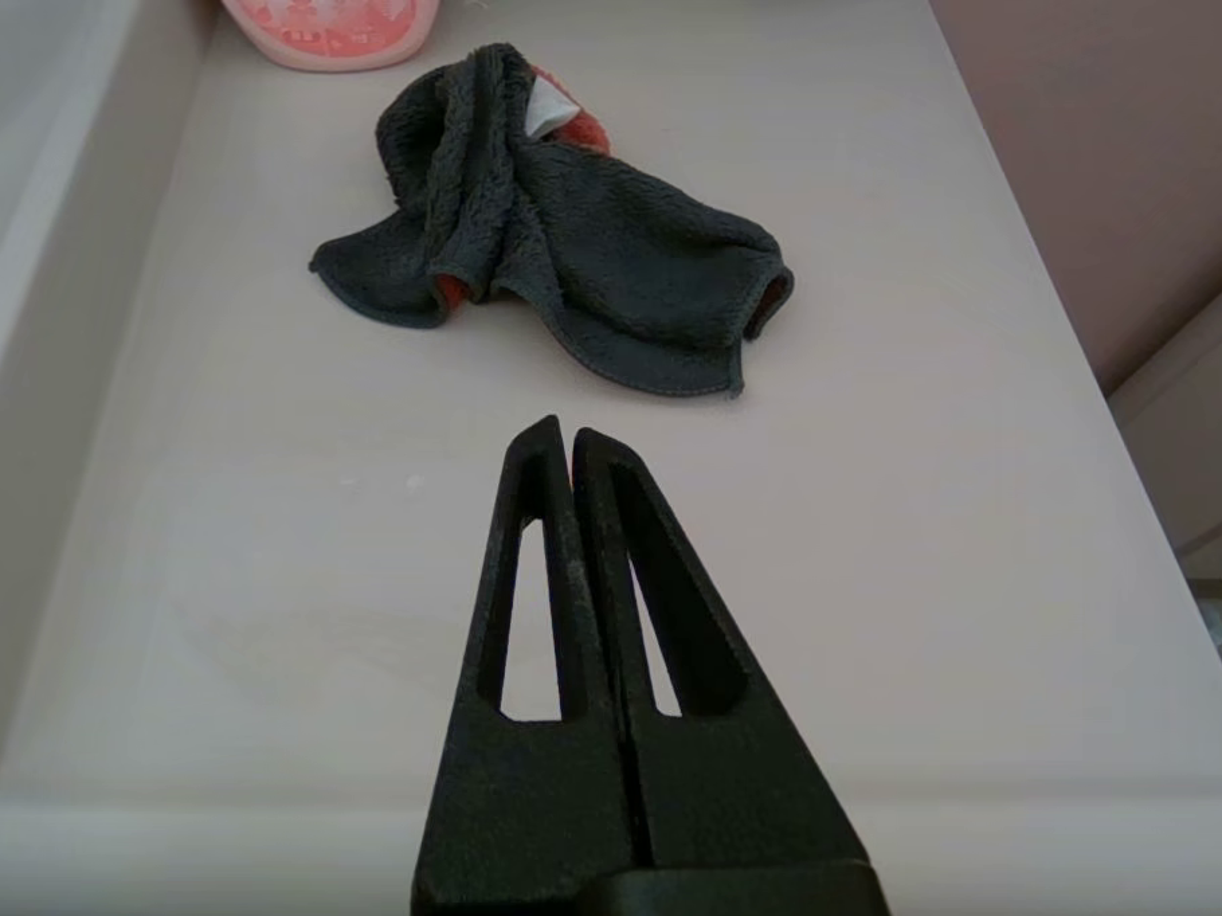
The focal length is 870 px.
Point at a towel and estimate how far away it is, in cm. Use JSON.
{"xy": [566, 229], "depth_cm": 32.3}
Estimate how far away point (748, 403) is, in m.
0.319
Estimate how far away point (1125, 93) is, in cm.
52.5
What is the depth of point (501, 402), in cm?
32.0
